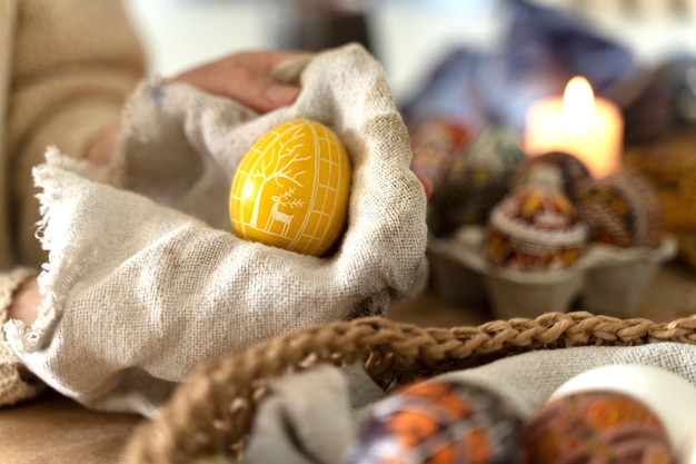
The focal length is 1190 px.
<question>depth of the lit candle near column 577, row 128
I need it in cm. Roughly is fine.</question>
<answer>Approximately 78 cm.</answer>
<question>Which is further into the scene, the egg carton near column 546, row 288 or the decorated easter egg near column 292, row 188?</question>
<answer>It would be the egg carton.</answer>
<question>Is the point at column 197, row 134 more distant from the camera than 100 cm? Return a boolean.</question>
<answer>false</answer>
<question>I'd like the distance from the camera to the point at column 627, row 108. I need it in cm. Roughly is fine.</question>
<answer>That's 94 cm.</answer>
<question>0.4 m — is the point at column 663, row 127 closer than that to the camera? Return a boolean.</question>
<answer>false</answer>
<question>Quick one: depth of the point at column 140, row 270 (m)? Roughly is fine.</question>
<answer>Roughly 0.51 m from the viewpoint.</answer>
